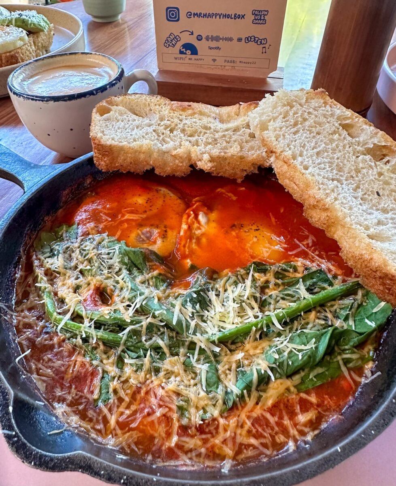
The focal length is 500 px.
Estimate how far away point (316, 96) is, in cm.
38.0
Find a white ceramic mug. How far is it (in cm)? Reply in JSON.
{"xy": [71, 107], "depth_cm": 37.8}
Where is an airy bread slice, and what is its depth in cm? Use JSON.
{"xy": [173, 136], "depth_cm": 37.6}
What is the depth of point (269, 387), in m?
0.277
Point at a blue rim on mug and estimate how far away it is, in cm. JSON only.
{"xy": [71, 94], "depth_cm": 37.2}
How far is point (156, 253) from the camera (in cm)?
33.7
